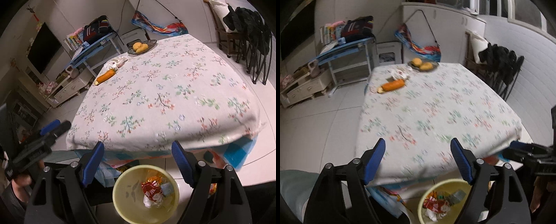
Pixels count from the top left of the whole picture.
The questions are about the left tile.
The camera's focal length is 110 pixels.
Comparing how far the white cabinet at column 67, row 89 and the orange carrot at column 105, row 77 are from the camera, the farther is the white cabinet.
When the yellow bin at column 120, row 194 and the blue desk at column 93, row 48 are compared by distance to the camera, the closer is the yellow bin.
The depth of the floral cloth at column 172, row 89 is 20.3 centimeters.
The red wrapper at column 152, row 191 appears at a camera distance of 37.7 centimeters.
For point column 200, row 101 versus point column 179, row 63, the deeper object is point column 179, row 63.
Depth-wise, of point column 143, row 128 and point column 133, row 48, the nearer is point column 143, row 128.
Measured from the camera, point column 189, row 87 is 18.5 centimeters away.
